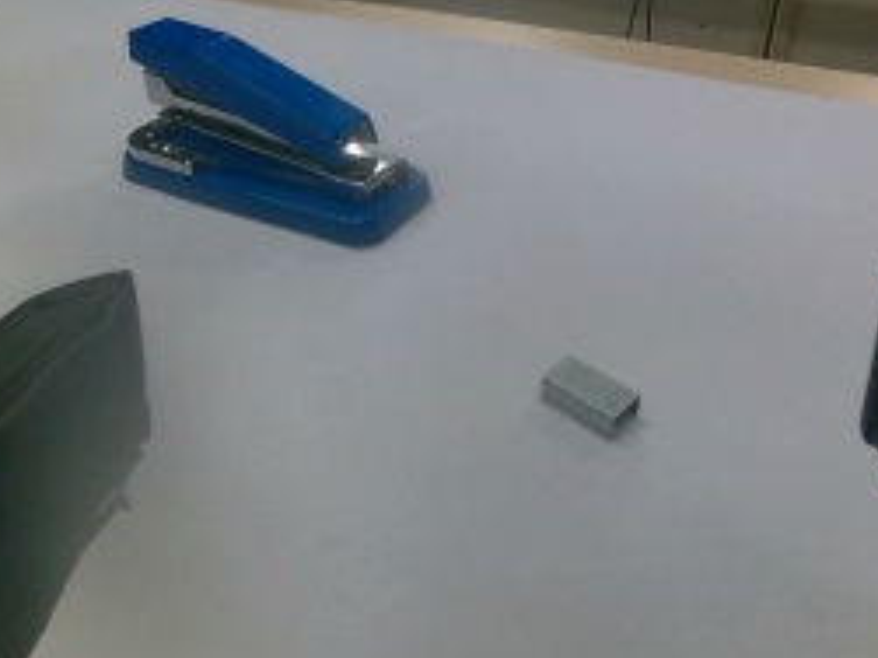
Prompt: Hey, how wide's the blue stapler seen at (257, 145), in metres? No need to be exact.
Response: ~0.06 m

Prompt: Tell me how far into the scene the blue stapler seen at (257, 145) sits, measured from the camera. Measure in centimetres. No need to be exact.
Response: ~30 cm

